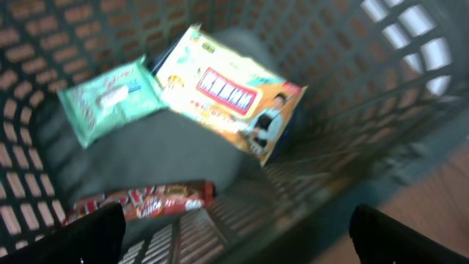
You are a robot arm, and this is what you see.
The vertical direction in the picture that takes the mint-green pack at (116, 98) to the basket at (375, 51) is up.
The gripper lines up with the bag at (222, 90) by moving to the left.
to get centred horizontally in the frame, the mint-green pack at (116, 98) needs to go right.
From the camera's view, the basket at (375, 51) is located, with respect to the hand, on the right.
